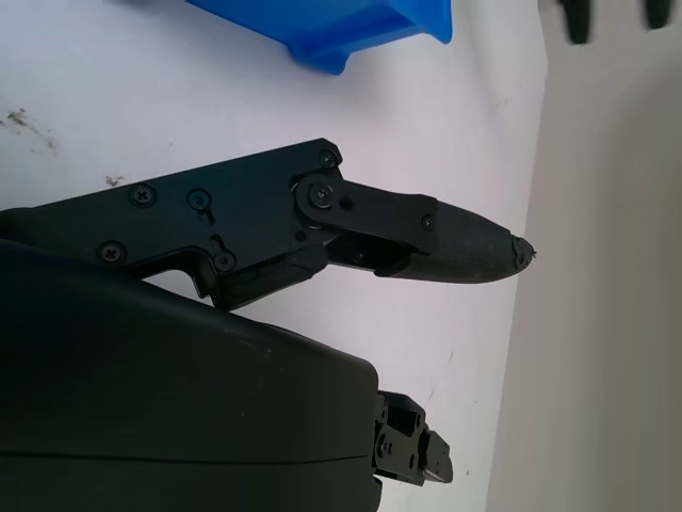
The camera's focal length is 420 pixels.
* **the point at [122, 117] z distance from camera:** 12.2 centimetres
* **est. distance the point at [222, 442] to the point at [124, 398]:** 1.6 centimetres
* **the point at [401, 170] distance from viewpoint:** 27.2 centimetres
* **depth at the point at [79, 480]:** 4.9 centimetres
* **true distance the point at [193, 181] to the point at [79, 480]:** 4.5 centimetres
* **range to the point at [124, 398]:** 5.3 centimetres
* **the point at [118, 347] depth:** 5.3 centimetres
